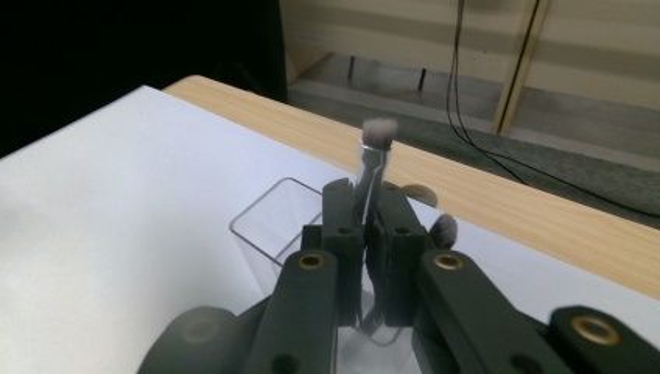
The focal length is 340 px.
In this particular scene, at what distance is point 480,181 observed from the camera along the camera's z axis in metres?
0.401

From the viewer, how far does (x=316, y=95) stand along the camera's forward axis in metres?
1.863

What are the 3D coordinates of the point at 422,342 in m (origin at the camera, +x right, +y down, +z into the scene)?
(0.020, 0.033, 0.072)

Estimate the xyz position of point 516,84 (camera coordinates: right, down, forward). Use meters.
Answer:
(0.707, -0.382, 1.272)

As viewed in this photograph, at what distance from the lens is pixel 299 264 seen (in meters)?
0.070

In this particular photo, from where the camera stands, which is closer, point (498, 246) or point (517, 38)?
point (498, 246)

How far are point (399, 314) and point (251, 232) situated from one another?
0.583 feet

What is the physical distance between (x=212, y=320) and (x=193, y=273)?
0.296m

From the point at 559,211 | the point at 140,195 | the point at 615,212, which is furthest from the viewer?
the point at 615,212

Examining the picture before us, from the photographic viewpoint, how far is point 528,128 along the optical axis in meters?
1.484

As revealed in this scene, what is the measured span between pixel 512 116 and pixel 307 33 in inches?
39.55

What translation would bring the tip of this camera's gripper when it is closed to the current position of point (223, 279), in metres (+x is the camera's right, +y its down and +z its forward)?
(-0.108, 0.081, 0.205)

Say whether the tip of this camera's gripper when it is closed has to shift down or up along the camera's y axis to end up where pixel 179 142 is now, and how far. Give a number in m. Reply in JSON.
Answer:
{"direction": "up", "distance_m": 0.069}

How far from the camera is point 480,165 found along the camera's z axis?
135.2 centimetres

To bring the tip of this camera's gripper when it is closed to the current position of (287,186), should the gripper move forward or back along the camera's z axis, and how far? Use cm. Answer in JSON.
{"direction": "forward", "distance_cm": 14.5}

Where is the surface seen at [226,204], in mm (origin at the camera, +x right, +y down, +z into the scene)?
(-117, 22, 386)

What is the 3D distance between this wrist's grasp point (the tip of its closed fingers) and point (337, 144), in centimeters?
37.4

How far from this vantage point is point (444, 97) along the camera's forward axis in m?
1.699

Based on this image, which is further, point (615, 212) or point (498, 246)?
point (615, 212)

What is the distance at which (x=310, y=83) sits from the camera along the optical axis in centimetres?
196.0

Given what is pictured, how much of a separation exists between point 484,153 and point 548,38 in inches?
18.24

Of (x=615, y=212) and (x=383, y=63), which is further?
(x=383, y=63)

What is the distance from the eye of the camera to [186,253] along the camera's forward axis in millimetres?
343

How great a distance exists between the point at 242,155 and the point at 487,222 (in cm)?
30.9

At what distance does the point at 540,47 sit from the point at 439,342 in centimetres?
138.7

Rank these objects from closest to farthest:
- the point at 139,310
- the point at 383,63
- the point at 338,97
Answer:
1. the point at 139,310
2. the point at 338,97
3. the point at 383,63

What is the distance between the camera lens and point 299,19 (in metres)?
1.613
